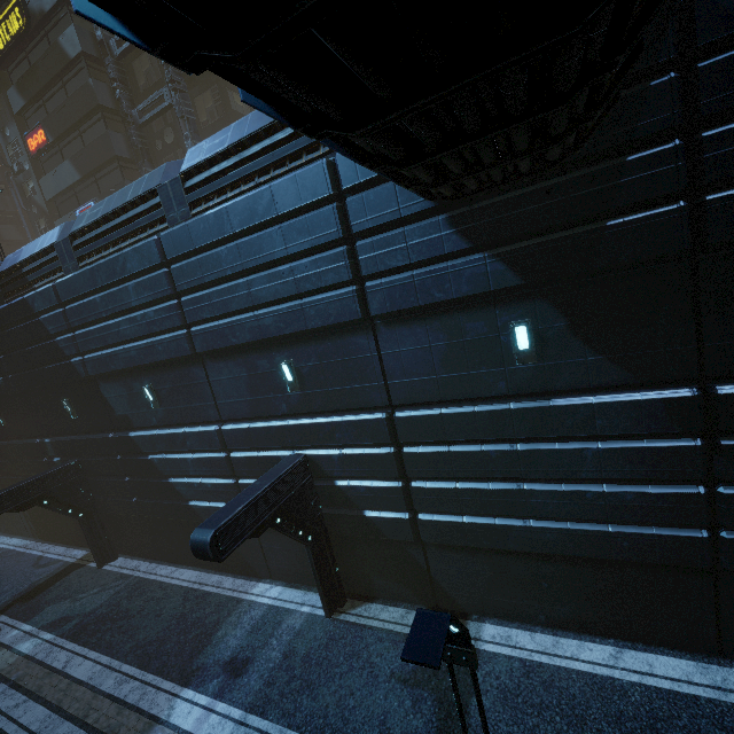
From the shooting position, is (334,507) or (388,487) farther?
(334,507)

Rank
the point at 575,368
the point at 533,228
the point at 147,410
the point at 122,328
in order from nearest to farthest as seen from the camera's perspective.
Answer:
the point at 533,228, the point at 575,368, the point at 122,328, the point at 147,410

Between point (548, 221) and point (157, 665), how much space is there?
49.6ft

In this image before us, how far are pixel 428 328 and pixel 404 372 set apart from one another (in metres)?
1.22

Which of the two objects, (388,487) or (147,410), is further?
(147,410)

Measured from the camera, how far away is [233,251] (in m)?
9.66

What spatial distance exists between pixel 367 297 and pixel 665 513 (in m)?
7.38

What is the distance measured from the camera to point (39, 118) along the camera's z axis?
25.9 meters

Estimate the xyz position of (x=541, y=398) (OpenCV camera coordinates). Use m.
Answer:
(3.65, 0.66, 7.66)

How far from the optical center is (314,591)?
1198cm

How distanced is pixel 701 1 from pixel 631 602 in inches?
423

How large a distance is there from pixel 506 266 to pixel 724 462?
5163mm

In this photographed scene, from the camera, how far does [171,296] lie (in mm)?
11125

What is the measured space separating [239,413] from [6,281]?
12951mm

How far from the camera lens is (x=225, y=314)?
1041cm

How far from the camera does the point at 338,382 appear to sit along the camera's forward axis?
31.6 ft

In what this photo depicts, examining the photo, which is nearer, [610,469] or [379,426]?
[610,469]

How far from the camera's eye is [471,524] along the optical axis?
29.1ft

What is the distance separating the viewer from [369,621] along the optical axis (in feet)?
34.1

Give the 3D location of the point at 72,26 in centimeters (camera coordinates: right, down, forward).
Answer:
(-1775, -2051, 2214)

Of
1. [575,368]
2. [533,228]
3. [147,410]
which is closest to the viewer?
[533,228]

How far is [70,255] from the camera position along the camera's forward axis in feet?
43.3

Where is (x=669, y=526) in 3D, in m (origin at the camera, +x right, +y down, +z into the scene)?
(5.93, 3.14, 7.21)
